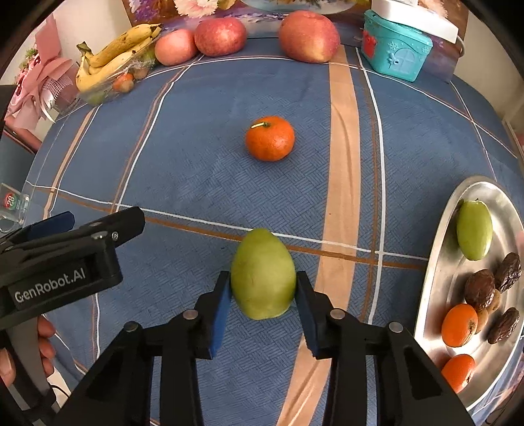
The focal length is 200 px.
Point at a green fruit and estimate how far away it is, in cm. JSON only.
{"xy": [262, 268], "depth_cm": 10.3}
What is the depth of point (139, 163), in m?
0.178
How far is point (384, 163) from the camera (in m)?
0.139
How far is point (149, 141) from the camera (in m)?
0.184
